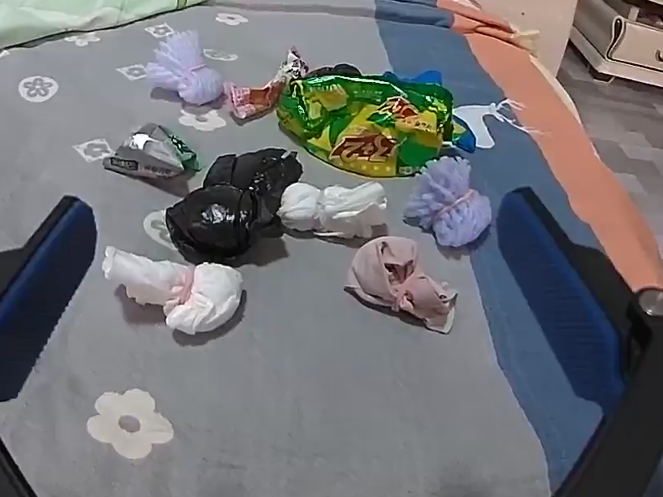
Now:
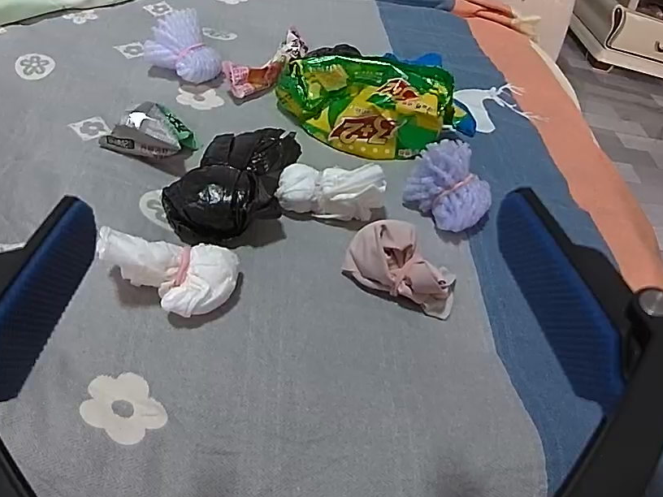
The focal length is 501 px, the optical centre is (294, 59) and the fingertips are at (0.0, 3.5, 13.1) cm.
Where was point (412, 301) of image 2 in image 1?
[414, 316]
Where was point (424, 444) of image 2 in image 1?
[429, 457]
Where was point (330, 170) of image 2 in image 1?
[331, 189]
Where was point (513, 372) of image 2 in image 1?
[516, 385]
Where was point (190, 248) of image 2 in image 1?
[194, 267]
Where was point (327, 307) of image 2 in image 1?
[330, 323]
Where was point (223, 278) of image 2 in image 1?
[226, 296]
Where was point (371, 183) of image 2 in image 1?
[372, 200]
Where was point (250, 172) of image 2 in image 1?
[252, 192]
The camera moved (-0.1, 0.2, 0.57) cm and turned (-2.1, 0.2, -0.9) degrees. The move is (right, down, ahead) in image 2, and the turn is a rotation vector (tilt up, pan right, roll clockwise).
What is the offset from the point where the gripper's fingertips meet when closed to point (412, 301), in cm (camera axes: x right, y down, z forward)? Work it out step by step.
In image 1: (414, 316)
Lens distortion: too large to triangulate
Depth ≈ 29.2 cm
Right of the camera ≈ 7.7 cm
Down from the camera ≈ 15.7 cm
Offset = (right, down, depth) − fingertips = (7.7, 15.7, 29.2) − (0.0, 3.5, 13.1) = (7.7, 12.2, 16.1) cm
Is that point where the fingertips would close? no
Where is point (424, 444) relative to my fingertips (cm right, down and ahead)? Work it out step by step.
In image 1: (429, 457)
Lens distortion: too large to triangulate
Depth ≈ 19.9 cm
Right of the camera ≈ 6.9 cm
Down from the camera ≈ 20.3 cm
Offset = (right, down, depth) − fingertips = (6.9, 20.3, 19.9) − (0.0, 3.5, 13.1) = (6.9, 16.8, 6.8) cm
Is that point where the fingertips would close? no
